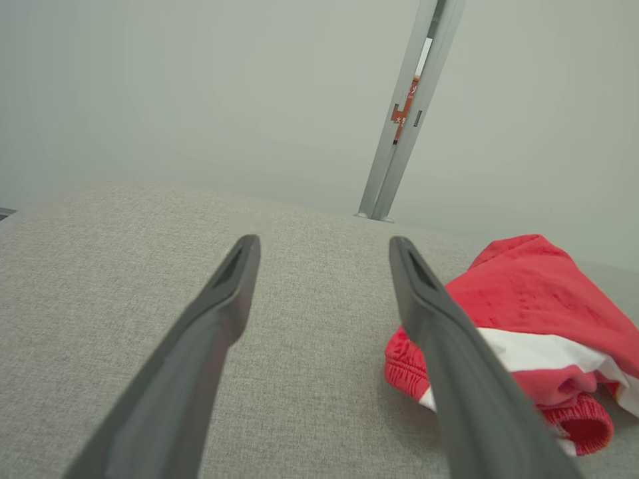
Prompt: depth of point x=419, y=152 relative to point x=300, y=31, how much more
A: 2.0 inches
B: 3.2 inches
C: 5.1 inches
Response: C

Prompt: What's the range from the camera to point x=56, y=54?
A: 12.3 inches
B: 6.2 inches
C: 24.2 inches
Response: C

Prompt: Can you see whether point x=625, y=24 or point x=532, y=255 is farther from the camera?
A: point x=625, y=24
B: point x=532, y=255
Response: A

